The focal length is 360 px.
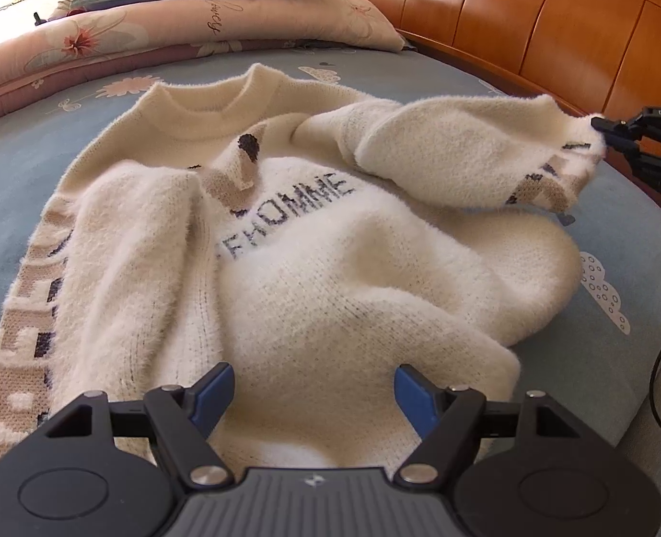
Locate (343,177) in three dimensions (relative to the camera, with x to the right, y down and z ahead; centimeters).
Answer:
(1.1, -7.4, 28.4)

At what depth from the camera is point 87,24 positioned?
1.715ft

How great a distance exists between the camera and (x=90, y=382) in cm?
14.6

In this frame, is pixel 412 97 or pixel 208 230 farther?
pixel 412 97

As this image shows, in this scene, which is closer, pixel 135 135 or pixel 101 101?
pixel 135 135

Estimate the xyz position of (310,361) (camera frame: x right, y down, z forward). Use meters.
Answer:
(-0.009, 0.042, 0.157)

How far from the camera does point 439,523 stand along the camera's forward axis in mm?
45

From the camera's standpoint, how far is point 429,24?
0.946 meters

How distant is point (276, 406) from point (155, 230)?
0.130 metres

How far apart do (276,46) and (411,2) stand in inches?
21.76

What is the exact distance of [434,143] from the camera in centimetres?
25.8

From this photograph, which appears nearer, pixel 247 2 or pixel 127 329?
pixel 127 329

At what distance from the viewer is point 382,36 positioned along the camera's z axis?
90.3cm

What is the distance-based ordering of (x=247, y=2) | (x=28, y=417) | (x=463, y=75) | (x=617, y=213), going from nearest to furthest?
(x=28, y=417) → (x=617, y=213) → (x=247, y=2) → (x=463, y=75)

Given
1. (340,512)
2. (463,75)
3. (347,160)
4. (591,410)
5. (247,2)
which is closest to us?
(340,512)

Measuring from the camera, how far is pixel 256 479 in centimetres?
5.5

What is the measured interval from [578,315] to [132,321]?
14.19 inches

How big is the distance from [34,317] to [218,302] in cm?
15.2

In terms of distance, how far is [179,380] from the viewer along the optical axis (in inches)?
5.98

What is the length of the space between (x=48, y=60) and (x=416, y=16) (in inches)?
43.47

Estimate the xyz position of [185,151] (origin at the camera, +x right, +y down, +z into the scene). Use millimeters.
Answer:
(-161, -133, 363)

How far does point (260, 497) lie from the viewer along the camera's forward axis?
0.051 m
